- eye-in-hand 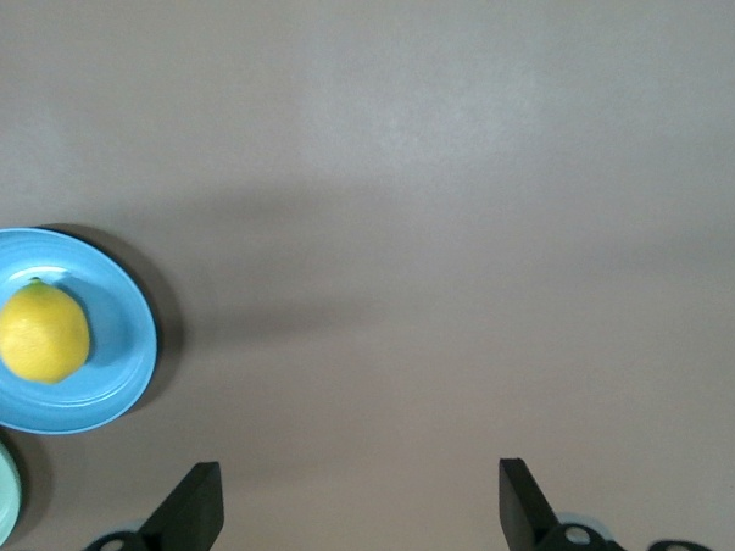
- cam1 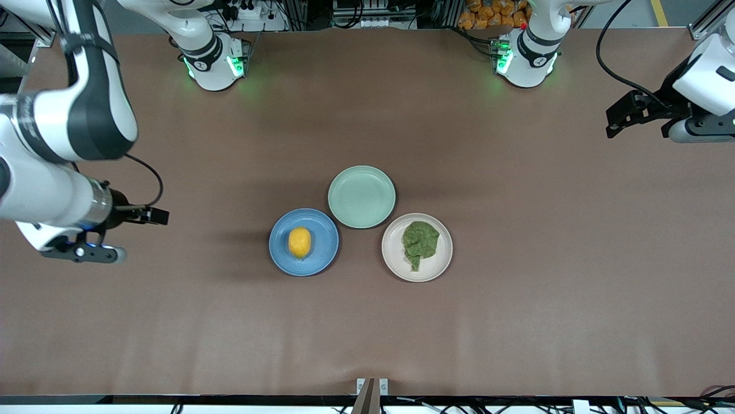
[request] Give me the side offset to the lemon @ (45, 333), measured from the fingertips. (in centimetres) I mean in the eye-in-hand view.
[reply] 27.4 left
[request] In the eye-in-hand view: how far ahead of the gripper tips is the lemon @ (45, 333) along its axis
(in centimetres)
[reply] 22.7
